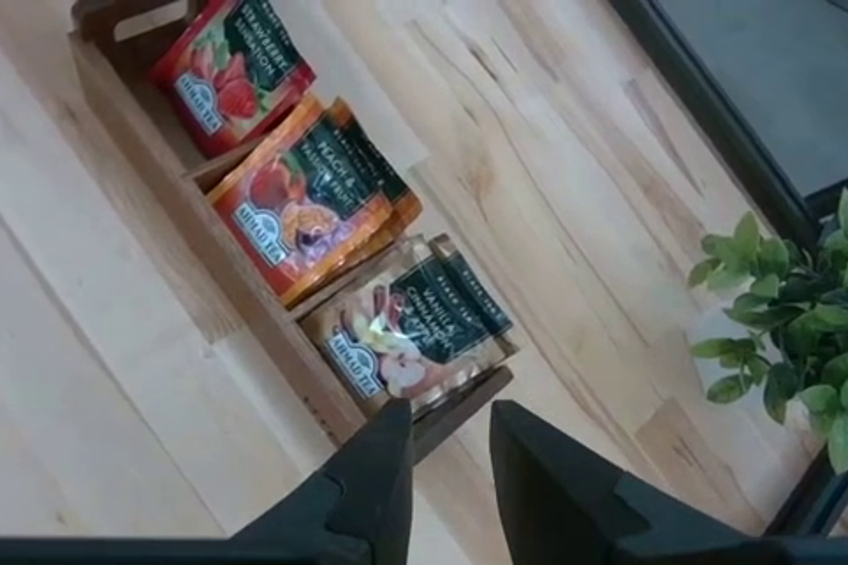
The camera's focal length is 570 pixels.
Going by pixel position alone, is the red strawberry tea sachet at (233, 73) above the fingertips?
yes

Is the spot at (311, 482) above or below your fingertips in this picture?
below

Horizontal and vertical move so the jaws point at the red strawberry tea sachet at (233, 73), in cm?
left by 9.1; up by 7.1

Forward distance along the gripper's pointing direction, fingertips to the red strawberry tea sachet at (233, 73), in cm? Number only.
20.4

